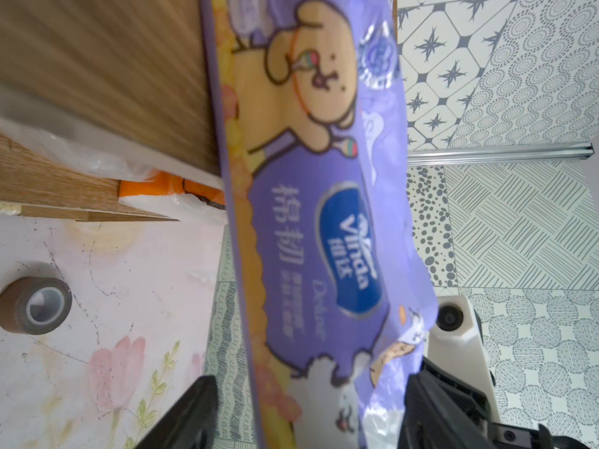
| range to the orange pack located at 172,187 from gripper tips | 17.4 centimetres |
| the tape roll located at 34,306 left or right of hand | left |
| forward end effector travel left to the tape roll located at 34,306 | 16.9 centimetres |
